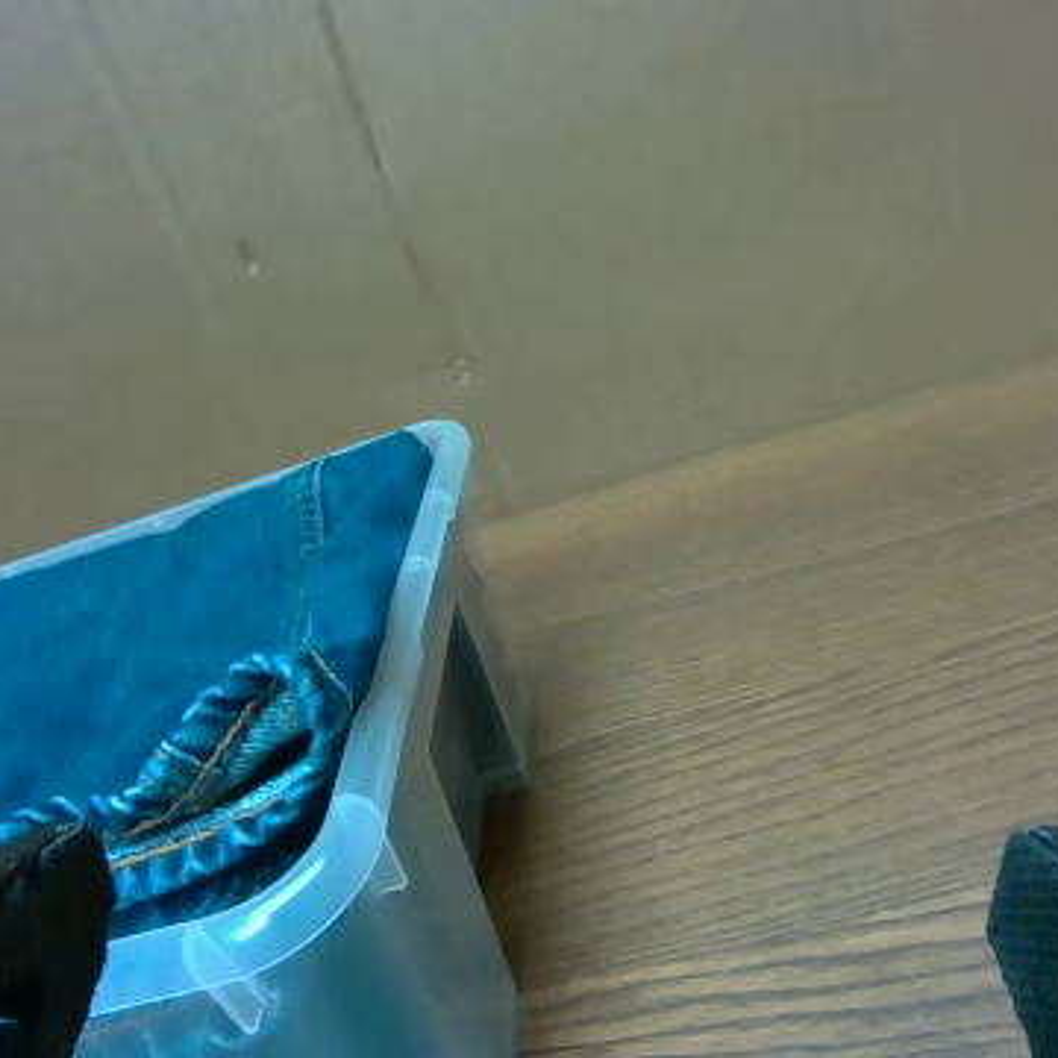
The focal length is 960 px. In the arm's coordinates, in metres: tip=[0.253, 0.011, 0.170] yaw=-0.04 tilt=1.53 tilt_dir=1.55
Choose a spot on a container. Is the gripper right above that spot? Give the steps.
Container: at (354, 965)
Where the gripper would land: below the picture
Offset right in the picture: about -0.074 m
Offset up in the picture: about 0.068 m
Picture right, in the arm's axes = (cos(yaw), sin(yaw)) = (cos(-0.04), sin(-0.04)) = (0.999, -0.040)
Picture up, in the arm's axes = (-sin(yaw), cos(yaw)) = (0.040, 0.999)
Move = offset right * picture right + offset up * picture up = -0.074 * (0.999, -0.040) + 0.068 * (0.040, 0.999) = (-0.071, 0.071) m
Goal = tip + move = (0.253, 0.011) + (-0.071, 0.071) = (0.182, 0.082) m
Distance to move = sqrt((-0.071)^2 + 0.071^2) = 0.100 m
Lined up (within 0.02 m)? 0.100 >= 0.02, so no
